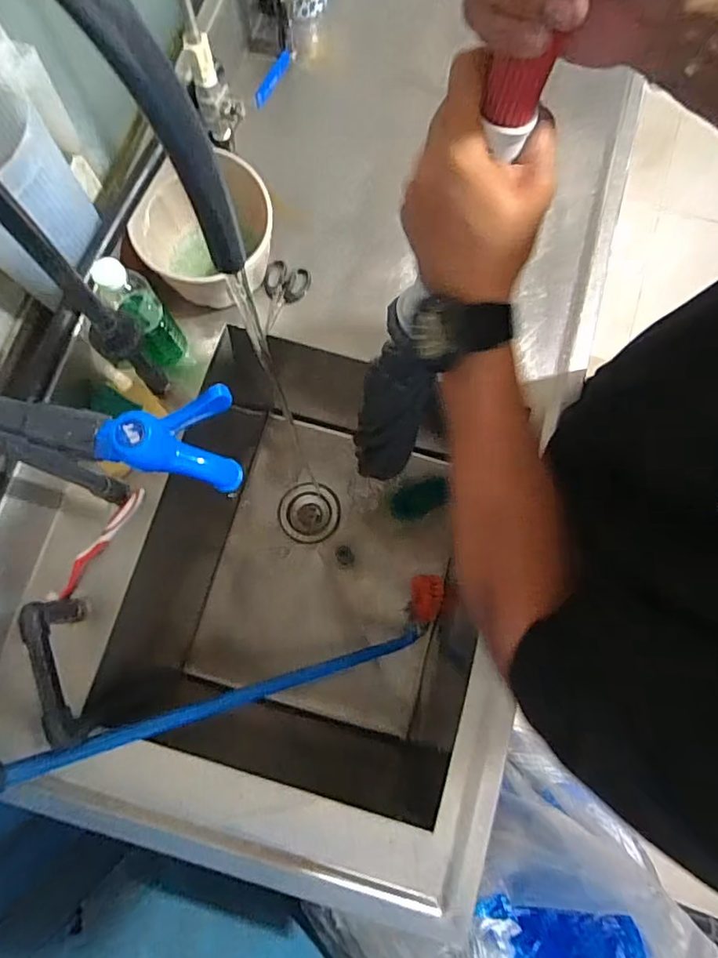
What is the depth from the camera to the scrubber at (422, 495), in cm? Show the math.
Edge pixels: (390, 506), (448, 492)
Actual size across the view: about 11.4 cm
Apparent size = sqrt((448 - 390)^2 + (506 - 492)^2) = 60 px
Focal length: about 530 px
Distance from the camera = focal length * actual size / apparent size = 530 * 11.4 / 60 = 100.7 cm
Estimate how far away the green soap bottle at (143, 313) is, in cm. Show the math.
Edge pixels: (97, 259), (184, 359)
Actual size across the view: about 15.6 cm
Apparent size = sqrt((184 - 97)^2 + (359 - 259)^2) = 133 px
Distance from the camera = focal length * actual size / apparent size = 530 * 15.6 / 133 = 62.2 cm
